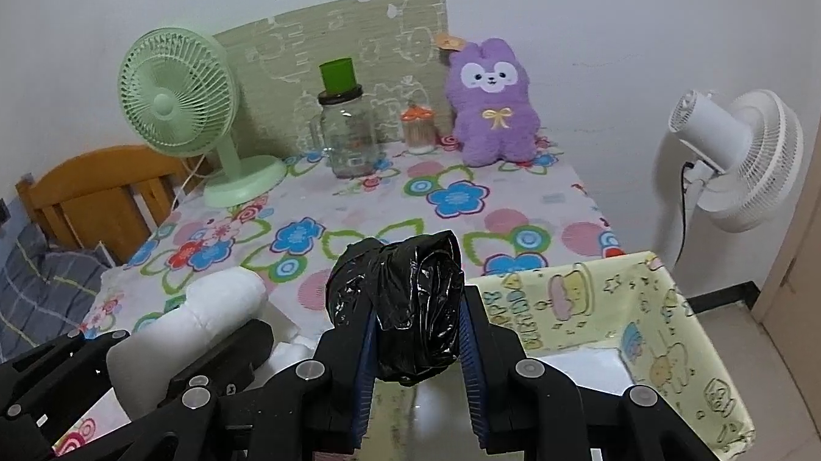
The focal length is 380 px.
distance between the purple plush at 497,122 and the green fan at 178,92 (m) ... 0.47
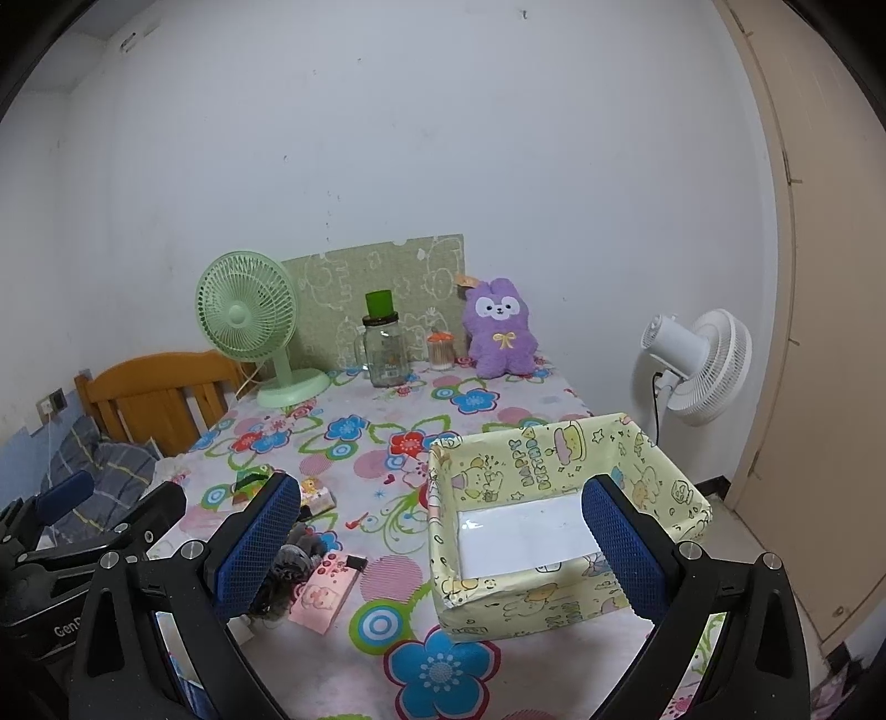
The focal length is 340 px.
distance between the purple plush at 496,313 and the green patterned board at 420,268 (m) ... 0.20
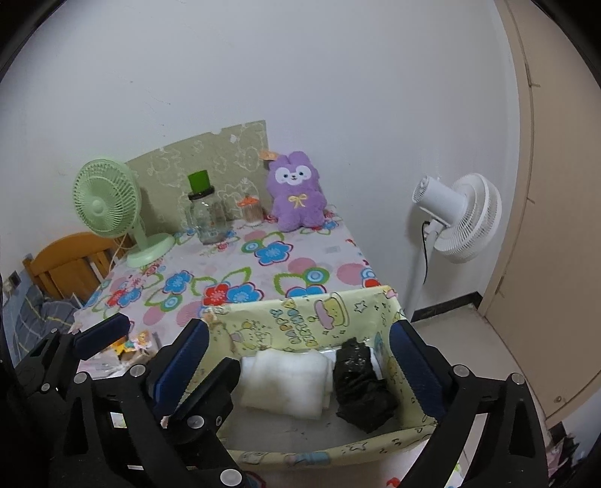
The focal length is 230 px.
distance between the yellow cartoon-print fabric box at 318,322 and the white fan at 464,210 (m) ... 0.56
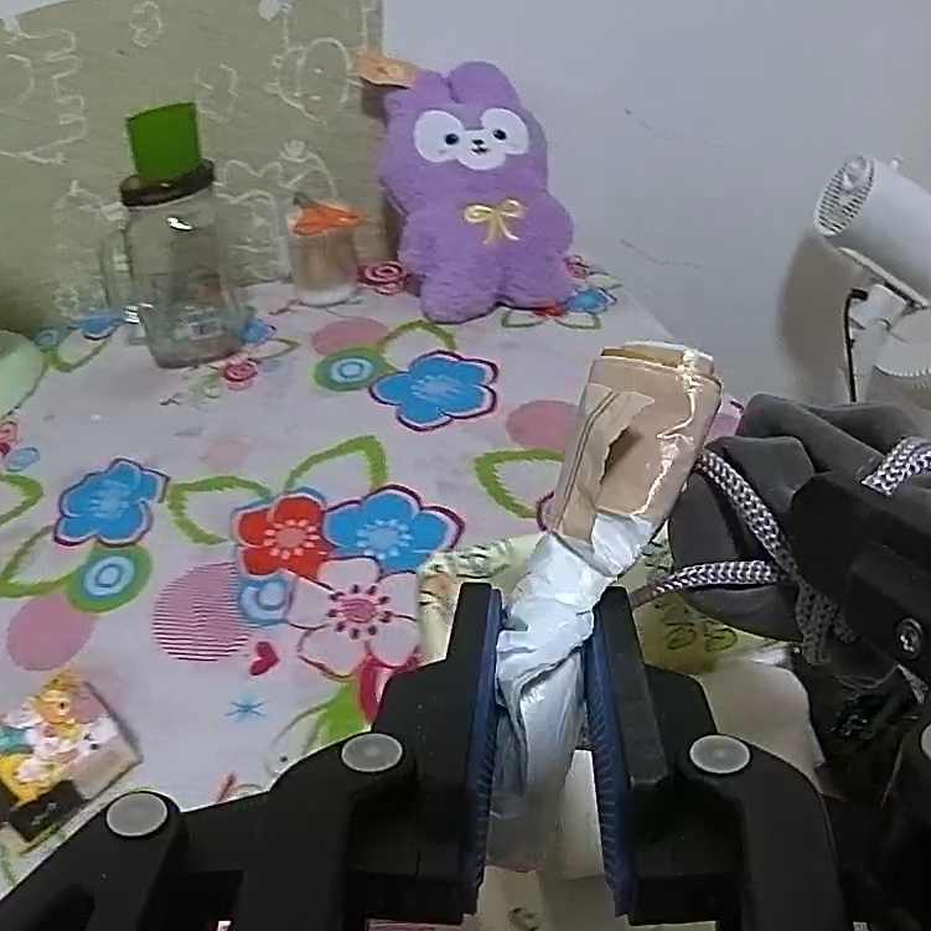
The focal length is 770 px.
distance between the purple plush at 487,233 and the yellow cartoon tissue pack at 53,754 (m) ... 0.44
